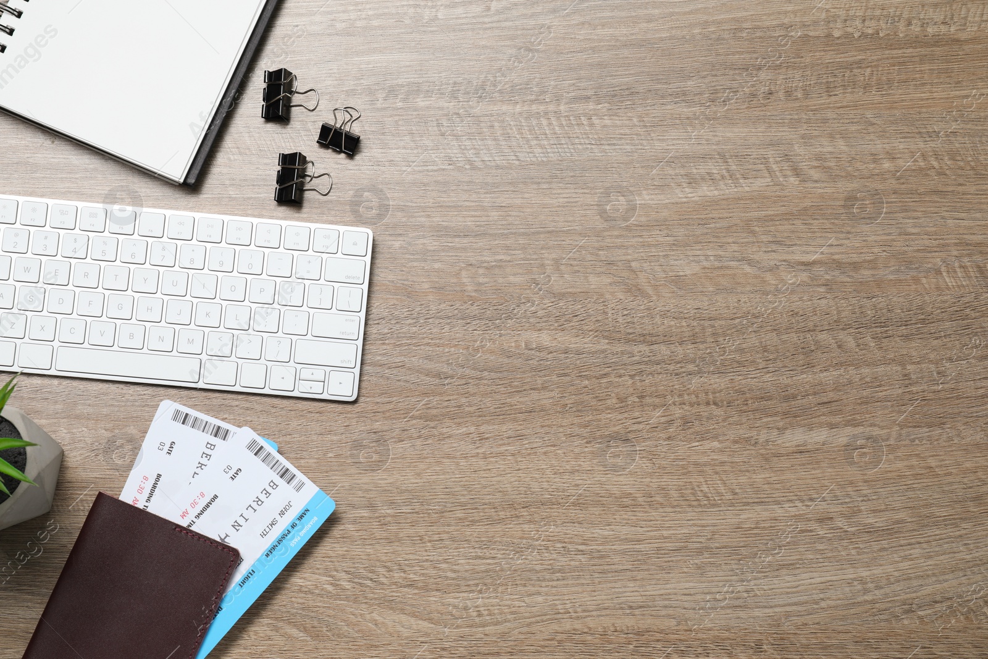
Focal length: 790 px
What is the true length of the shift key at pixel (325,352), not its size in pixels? 0.040 m
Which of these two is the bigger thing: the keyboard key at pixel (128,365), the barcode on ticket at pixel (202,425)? The keyboard key
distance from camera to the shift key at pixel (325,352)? 0.517 m
